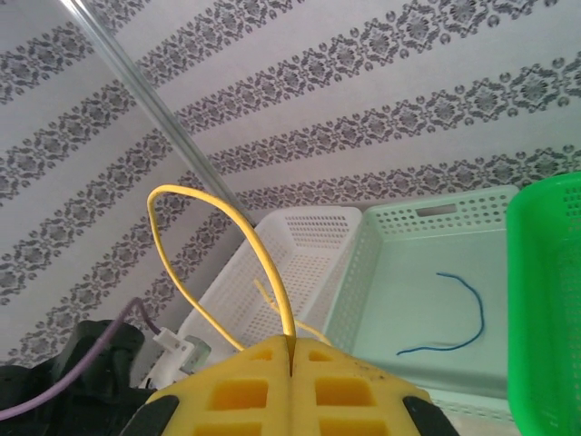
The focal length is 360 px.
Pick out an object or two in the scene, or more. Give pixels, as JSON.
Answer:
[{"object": "blue cable", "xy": [481, 314]}, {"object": "yellow cable", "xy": [172, 190]}]

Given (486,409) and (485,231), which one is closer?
(486,409)

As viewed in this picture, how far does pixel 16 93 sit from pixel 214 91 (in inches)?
14.78

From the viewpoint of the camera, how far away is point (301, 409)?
61mm

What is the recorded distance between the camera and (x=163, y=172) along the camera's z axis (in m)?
0.902

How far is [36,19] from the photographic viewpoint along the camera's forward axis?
70.8cm

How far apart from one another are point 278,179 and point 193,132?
25.0cm

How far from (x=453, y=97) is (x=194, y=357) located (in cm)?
52.1

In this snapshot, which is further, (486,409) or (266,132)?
(266,132)

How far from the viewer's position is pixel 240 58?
677mm

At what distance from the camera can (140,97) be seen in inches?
33.48

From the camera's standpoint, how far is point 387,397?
6.3 cm

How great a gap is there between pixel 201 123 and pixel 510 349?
76.5cm

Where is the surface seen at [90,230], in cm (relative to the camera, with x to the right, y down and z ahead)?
(-43.5, 1.8, 77.1)

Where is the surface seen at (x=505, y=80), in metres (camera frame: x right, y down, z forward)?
(0.297, -0.196, 0.490)

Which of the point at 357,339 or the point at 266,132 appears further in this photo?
the point at 266,132

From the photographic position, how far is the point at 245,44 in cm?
65.0

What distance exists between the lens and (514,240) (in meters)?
0.447
